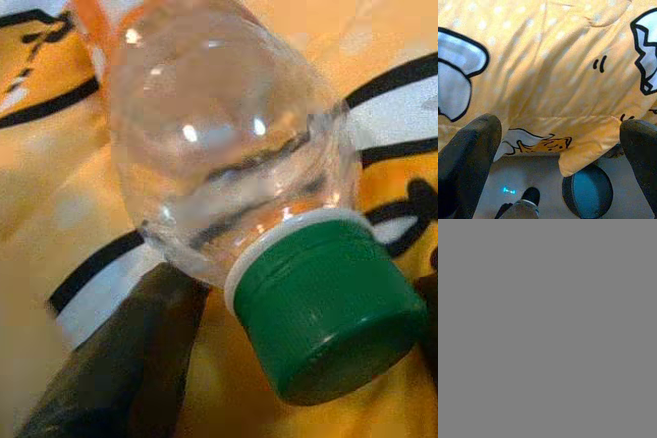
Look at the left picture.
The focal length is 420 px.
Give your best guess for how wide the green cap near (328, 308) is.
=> Approximately 2.9 centimeters.
